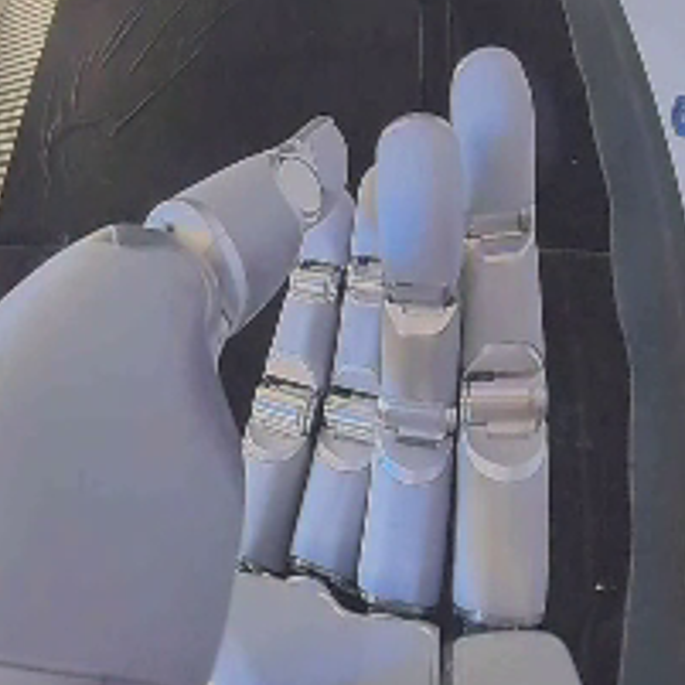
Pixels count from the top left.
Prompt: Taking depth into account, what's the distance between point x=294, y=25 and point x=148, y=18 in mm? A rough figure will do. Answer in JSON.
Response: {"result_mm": 410}

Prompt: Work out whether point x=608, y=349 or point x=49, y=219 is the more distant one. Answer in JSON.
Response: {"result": "point x=49, y=219"}

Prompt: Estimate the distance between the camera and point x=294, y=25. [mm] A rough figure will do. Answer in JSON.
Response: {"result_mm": 921}

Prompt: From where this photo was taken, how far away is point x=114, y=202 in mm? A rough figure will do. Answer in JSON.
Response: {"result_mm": 864}

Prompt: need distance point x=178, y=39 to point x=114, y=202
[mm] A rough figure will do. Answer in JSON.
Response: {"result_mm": 375}

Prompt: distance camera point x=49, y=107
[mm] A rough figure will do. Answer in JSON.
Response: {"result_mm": 976}

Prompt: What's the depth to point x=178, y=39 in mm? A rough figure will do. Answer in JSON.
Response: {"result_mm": 955}

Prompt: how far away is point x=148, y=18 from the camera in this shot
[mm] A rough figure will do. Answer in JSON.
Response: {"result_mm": 992}

